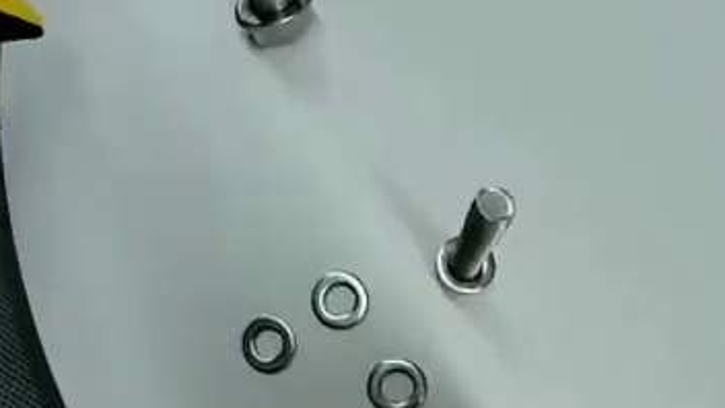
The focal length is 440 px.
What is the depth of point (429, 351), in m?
0.143
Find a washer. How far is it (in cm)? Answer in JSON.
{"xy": [396, 406], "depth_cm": 13.8}
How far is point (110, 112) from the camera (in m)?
0.172
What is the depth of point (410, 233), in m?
0.153
